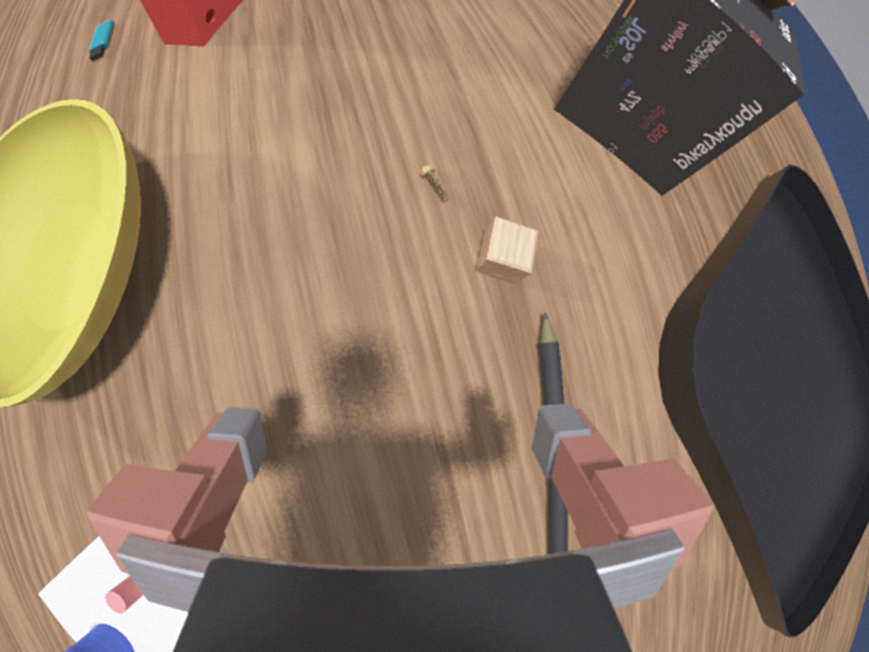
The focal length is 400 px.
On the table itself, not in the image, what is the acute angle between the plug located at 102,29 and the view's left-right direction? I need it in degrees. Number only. 77
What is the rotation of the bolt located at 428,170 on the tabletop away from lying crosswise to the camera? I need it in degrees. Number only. 59
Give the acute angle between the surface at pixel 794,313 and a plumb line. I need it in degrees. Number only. 90
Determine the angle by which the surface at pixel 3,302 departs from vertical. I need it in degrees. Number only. 60
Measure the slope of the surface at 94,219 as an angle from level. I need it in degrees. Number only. 1
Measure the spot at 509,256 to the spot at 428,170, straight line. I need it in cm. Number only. 6
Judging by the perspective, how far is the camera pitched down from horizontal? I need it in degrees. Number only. 78
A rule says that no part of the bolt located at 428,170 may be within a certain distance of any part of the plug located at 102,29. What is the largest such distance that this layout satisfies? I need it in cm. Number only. 28
